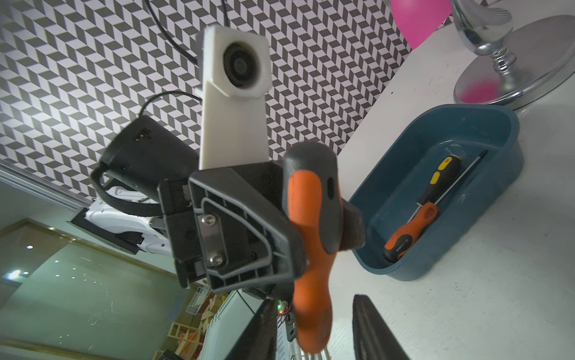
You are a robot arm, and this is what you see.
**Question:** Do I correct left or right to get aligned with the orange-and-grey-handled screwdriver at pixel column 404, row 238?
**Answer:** right

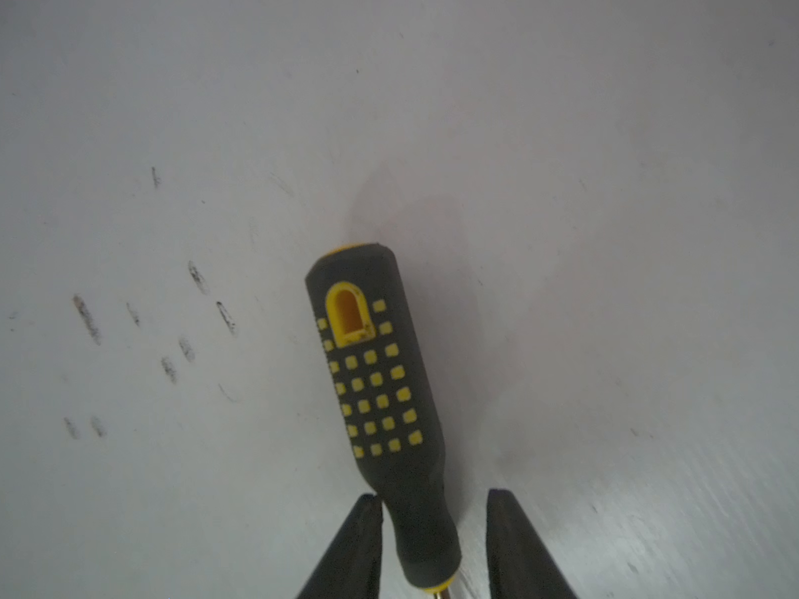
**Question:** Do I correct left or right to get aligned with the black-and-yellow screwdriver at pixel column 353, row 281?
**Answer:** left

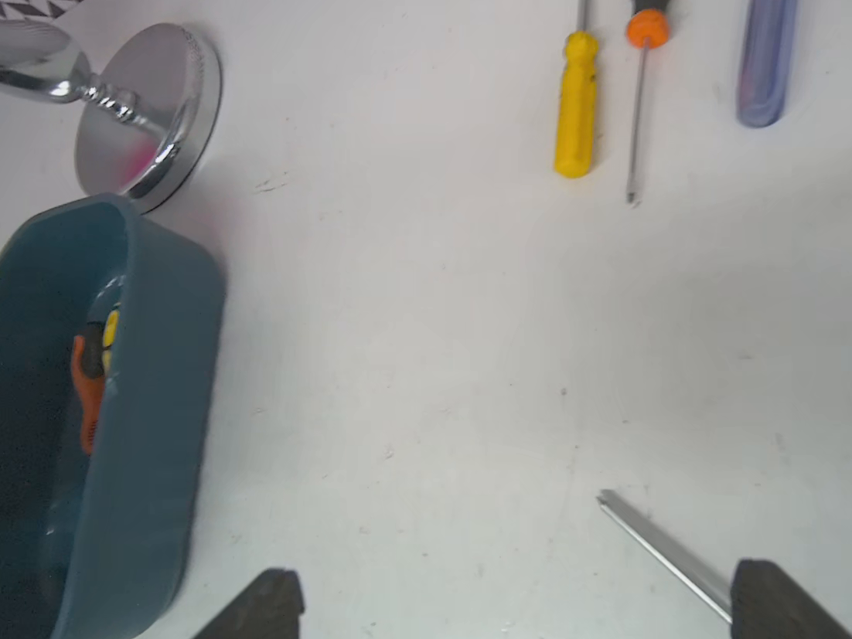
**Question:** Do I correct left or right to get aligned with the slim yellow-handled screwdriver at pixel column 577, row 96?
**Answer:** right

